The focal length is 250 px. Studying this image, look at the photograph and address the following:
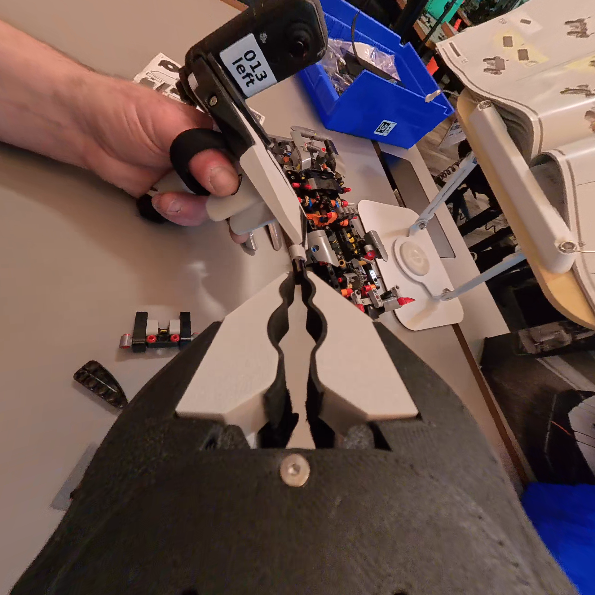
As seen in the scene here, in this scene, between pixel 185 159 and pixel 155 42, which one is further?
pixel 155 42

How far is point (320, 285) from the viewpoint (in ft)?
0.38

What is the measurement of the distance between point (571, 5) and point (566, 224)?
312 millimetres

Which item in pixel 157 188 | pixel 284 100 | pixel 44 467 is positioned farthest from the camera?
pixel 284 100

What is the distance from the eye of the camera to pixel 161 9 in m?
0.37

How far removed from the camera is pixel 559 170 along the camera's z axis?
23.3 centimetres

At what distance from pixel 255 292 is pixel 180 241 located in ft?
0.29

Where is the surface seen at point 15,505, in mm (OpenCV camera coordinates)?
(-158, 117, 140)

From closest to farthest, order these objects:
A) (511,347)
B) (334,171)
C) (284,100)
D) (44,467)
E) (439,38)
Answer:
(44,467), (334,171), (511,347), (284,100), (439,38)

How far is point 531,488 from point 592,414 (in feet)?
0.41

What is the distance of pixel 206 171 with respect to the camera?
161 mm

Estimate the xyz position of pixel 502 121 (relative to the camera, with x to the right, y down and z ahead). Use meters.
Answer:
(0.220, -0.189, 0.268)

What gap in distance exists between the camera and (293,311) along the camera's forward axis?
0.28 meters

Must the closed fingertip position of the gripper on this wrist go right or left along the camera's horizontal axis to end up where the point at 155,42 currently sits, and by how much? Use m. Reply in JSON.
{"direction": "left", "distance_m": 0.192}

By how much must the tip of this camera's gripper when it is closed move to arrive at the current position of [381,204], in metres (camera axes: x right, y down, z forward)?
(0.147, -0.148, 0.284)

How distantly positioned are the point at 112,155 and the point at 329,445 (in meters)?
0.30

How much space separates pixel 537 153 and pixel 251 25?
0.926ft

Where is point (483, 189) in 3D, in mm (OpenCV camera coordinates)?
(1458, -842, 1953)

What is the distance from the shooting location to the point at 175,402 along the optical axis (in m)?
0.07

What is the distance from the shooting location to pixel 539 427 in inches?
13.36

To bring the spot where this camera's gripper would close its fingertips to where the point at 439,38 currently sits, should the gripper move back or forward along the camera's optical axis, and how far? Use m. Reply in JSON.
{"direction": "forward", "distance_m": 1.696}

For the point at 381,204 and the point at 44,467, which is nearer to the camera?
the point at 44,467

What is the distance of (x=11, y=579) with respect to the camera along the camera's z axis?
5.14 inches

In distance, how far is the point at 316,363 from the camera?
77 mm

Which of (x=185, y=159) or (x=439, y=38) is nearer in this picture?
(x=185, y=159)

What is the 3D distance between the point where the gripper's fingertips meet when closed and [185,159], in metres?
0.10

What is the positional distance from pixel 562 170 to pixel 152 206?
0.36 m
